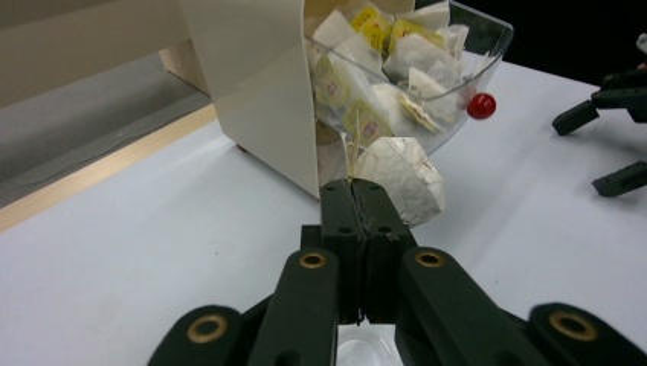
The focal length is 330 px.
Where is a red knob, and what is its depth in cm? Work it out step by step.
Position in the image: (481, 105)
Edge pixels: (482, 93), (482, 119)
Span in pixels = 119 - 93 = 26 px
Actual span ≈ 1.6 cm
Distance = focal length · actual span / span in pixels = 330 · 1.6 / 26 = 20.3 cm
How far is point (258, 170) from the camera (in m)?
0.361
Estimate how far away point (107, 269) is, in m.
0.283
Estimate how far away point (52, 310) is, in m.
0.260
